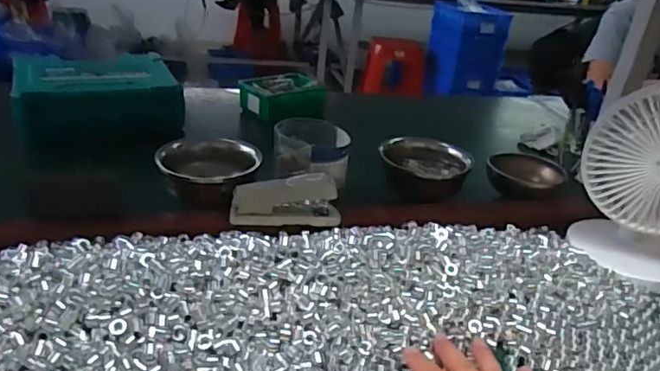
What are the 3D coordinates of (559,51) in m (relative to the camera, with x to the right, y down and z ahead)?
(0.977, -0.570, 2.295)

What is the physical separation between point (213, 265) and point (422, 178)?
0.335 meters

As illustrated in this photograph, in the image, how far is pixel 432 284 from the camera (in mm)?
516

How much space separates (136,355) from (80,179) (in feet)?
0.800

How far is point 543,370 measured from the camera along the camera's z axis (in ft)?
1.479

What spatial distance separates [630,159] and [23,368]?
0.602 m

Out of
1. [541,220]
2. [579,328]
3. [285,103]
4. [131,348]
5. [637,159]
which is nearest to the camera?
[131,348]

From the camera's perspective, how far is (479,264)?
0.557 meters

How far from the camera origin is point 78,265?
45.2 centimetres

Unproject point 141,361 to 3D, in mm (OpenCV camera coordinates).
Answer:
(-148, 138, 412)

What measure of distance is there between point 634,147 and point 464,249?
0.209m

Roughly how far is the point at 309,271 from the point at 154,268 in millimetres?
135

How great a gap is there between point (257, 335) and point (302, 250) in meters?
0.094

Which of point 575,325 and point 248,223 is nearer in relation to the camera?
point 575,325

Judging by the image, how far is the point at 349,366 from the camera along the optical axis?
0.439 meters

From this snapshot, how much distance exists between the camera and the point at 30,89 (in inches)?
29.99

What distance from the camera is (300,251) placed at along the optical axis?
1.643 ft

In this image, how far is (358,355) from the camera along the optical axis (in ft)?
1.468

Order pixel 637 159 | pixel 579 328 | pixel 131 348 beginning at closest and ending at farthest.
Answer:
pixel 131 348 → pixel 579 328 → pixel 637 159

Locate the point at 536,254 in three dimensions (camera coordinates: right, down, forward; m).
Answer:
(0.224, 0.075, 0.575)

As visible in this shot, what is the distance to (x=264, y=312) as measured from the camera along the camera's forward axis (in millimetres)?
456

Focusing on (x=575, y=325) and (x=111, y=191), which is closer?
(x=575, y=325)
